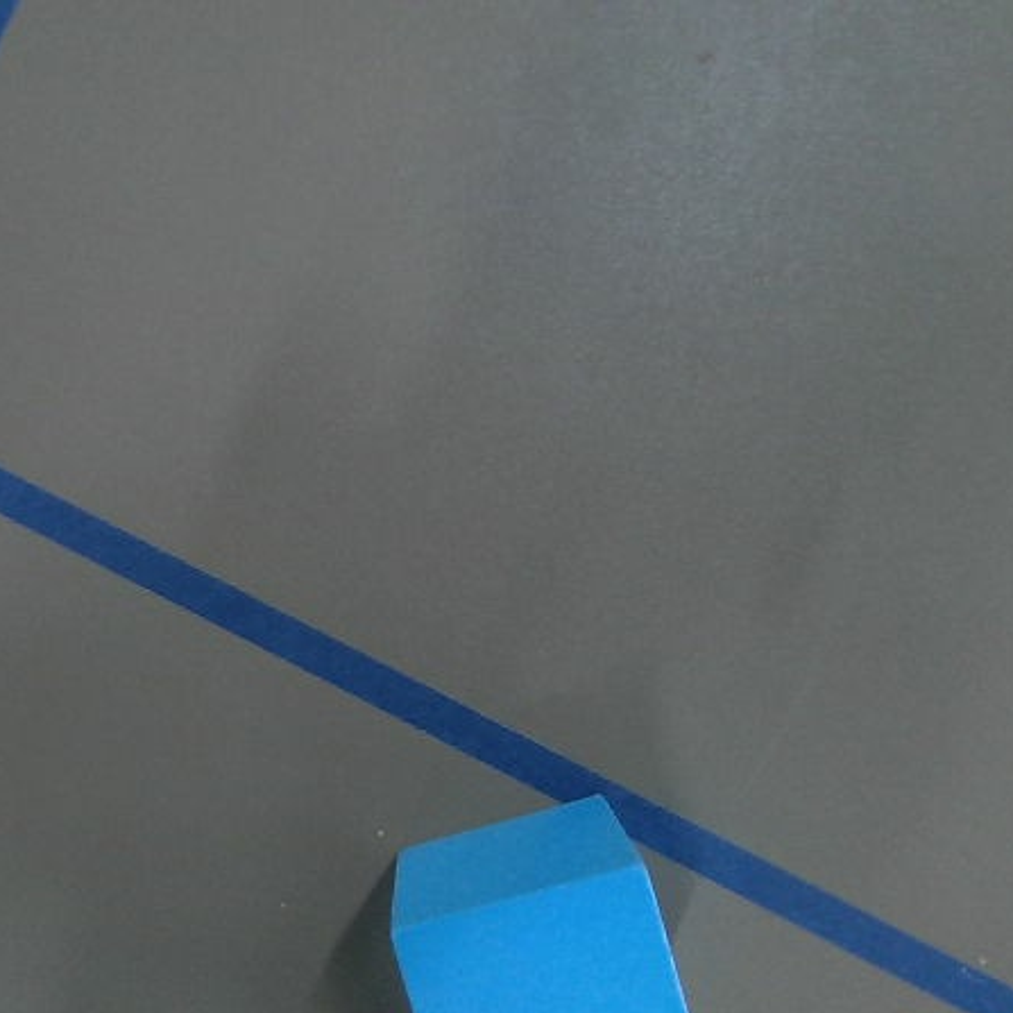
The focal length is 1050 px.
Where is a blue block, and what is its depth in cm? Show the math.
Location: (533, 952)
Opposite edges: (413, 1007), (664, 937)
Apparent size = sqrt((664 - 413)**2 + (1007 - 937)**2) = 261 px
Actual size ~ 4.8 cm
Depth = focal length * actual size / apparent size = 1050 * 4.8 / 261 = 19.3 cm
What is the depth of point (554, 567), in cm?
24.5
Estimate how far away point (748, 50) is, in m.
0.242
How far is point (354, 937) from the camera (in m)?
0.249
